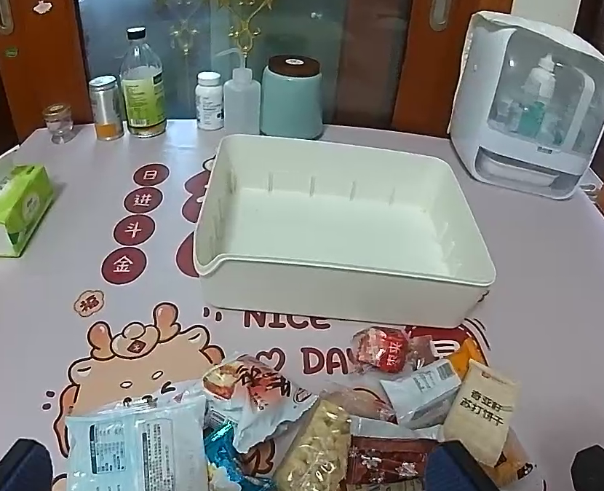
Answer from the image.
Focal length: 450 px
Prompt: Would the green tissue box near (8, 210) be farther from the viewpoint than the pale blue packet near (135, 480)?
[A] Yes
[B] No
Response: [A] Yes

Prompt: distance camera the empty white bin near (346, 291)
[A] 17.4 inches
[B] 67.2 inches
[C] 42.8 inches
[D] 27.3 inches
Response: [A] 17.4 inches

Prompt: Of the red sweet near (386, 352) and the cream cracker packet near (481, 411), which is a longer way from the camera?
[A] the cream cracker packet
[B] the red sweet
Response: [B] the red sweet

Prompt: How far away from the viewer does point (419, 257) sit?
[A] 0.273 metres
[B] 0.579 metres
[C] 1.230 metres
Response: [B] 0.579 metres

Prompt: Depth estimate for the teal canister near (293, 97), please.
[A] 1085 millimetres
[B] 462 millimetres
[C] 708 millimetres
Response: [C] 708 millimetres

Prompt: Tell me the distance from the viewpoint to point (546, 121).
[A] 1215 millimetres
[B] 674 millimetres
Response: [B] 674 millimetres

